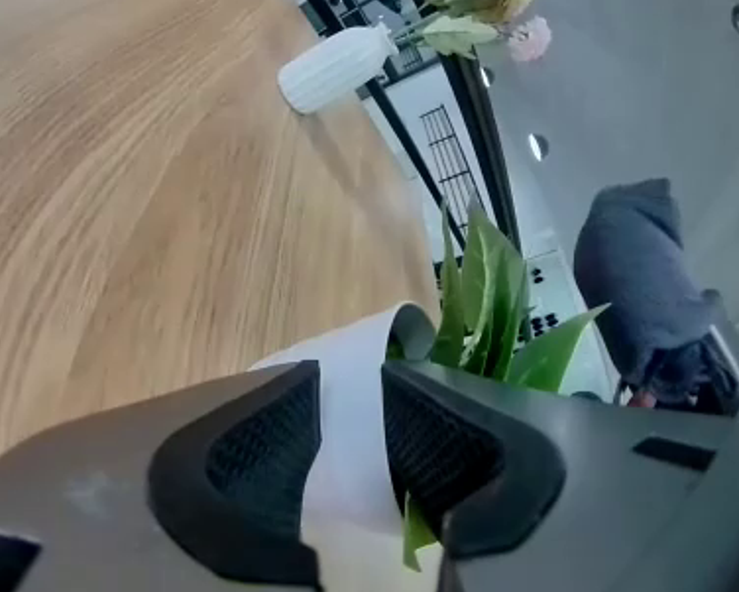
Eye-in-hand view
Query: Camera-wise, the spot at (454, 429) or the spot at (506, 132), which is closer?
Result: the spot at (454, 429)
Query: Please tell me the depth of the spot at (242, 244) as seen from the camera.
Result: 17.3 cm
Query: Give me the range from the camera to the spot at (223, 358).
Result: 14.7 cm
Query: The spot at (331, 235) nearer to the lens than the spot at (447, 93)? Answer yes or no.
Result: yes
